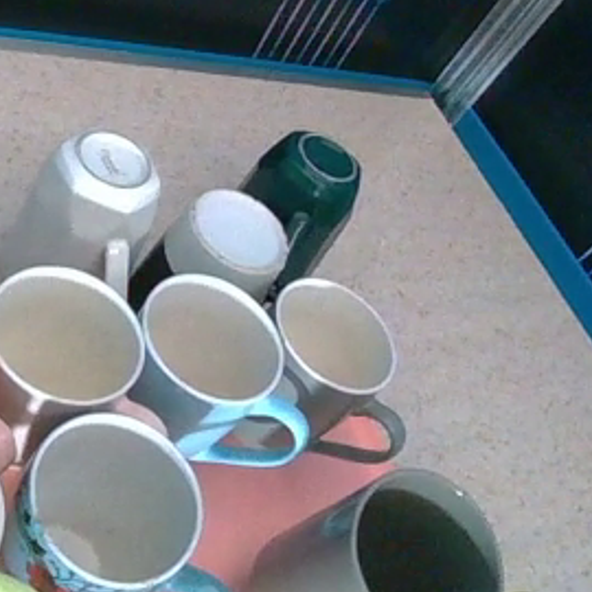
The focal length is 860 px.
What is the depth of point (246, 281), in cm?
51.0
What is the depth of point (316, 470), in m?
0.567
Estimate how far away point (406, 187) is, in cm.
82.7
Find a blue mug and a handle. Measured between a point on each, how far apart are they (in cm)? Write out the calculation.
Blue mug: pixel (213, 349), depth ≈ 48.2 cm
Handle: pixel (194, 584), depth ≈ 38.3 cm
Gap in the image plane ≈ 9.9 cm
Depth gap = 48.2 − 38.3 = 9.9 cm
Distance = √(gap in the image plane² + depth gap²) = √(9.9² + 9.9²) = 14.0 cm
